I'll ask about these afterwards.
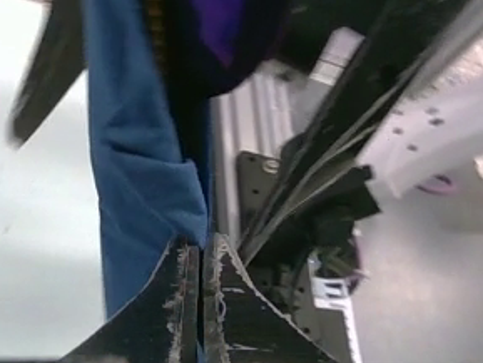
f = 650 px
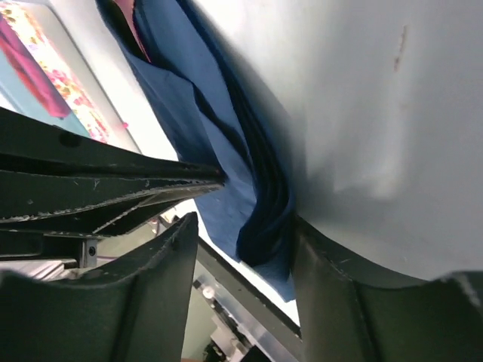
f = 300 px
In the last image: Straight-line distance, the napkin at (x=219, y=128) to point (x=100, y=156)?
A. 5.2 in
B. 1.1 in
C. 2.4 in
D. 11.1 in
C. 2.4 in
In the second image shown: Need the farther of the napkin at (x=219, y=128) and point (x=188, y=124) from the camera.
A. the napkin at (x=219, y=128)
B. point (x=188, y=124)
B. point (x=188, y=124)
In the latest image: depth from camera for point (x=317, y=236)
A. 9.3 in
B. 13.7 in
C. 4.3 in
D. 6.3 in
C. 4.3 in
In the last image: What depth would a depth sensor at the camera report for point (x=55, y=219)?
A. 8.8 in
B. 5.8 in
B. 5.8 in
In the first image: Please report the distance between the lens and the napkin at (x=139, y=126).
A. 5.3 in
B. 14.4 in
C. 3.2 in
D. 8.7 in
A. 5.3 in
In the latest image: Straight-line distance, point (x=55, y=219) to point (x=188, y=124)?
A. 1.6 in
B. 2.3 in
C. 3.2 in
C. 3.2 in
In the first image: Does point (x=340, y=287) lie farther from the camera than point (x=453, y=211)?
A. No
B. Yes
A. No
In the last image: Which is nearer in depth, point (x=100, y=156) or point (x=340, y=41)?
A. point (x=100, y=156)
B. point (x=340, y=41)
B. point (x=340, y=41)
